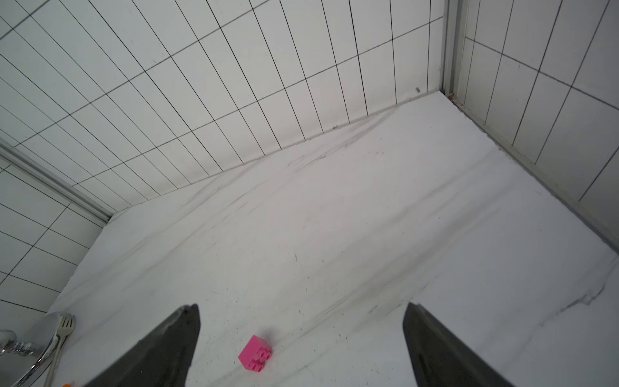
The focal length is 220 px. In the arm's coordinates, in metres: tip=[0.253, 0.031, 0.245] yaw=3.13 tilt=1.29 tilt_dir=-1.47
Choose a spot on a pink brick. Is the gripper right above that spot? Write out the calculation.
Pink brick: pixel (256, 353)
Spot straight below the gripper: below the image
Error right in the image ≈ -0.142 m
Error up in the image ≈ 0.035 m
Image right, in the arm's axes = (cos(yaw), sin(yaw)) = (cos(3.13), sin(3.13)) = (-1.000, 0.012)
Image up, in the arm's axes = (-sin(yaw), cos(yaw)) = (-0.012, -1.000)
Move = error right × image right + error up × image up = -0.142 × (-1.000, 0.012) + 0.035 × (-0.012, -1.000) = (0.142, -0.037) m
Goal = tip + move = (0.253, 0.031) + (0.142, -0.037) = (0.395, -0.006) m
Distance to move = √(0.142² + (-0.037)²) = 0.147 m
Lined up (within 0.02 m)? 0.147 ≥ 0.02, so no
